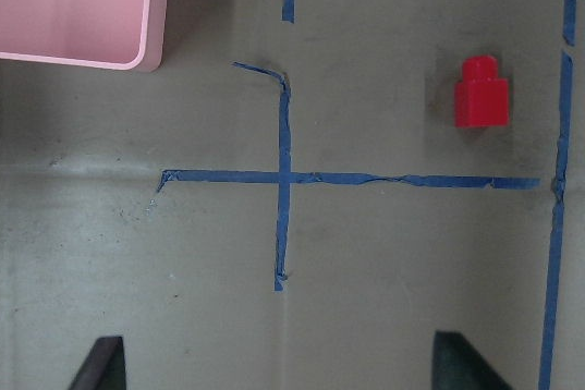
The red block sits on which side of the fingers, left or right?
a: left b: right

b

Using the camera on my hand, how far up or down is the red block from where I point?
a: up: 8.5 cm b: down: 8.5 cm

a

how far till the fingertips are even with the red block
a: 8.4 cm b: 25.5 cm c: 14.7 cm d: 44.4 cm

b

